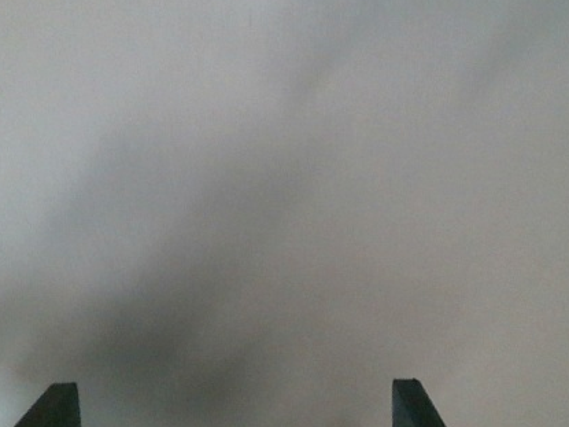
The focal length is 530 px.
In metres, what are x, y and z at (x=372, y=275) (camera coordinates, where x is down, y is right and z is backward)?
(0.039, 0.056, -0.341)

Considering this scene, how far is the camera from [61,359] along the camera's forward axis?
0.34 metres

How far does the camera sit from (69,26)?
0.28 metres

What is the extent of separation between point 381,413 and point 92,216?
0.24 metres

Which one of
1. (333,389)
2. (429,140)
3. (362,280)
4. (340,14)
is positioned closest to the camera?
(340,14)

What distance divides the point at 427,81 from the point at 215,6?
4.96 inches

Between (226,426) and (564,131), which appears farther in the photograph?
(226,426)

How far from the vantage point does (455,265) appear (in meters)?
0.34

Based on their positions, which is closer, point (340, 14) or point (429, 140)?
point (340, 14)

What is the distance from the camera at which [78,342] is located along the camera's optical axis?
340 mm

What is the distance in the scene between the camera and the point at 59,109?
29.5 centimetres

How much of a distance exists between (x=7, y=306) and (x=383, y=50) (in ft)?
0.91

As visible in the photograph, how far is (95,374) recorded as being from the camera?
1.145ft

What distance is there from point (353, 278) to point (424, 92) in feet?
0.40

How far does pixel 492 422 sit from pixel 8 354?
1.089ft

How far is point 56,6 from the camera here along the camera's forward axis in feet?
0.91

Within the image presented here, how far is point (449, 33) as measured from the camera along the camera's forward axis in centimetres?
29.4

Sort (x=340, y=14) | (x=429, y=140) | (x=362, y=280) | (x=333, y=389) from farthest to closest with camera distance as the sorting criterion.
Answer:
(x=333, y=389), (x=362, y=280), (x=429, y=140), (x=340, y=14)

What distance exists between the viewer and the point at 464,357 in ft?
1.19

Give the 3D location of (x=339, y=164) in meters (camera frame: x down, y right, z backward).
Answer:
(-0.029, 0.032, -0.316)

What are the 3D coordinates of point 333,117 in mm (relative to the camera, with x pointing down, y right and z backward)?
(-56, 28, -306)

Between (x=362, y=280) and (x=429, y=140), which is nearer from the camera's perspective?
(x=429, y=140)

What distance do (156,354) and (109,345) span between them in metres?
0.03
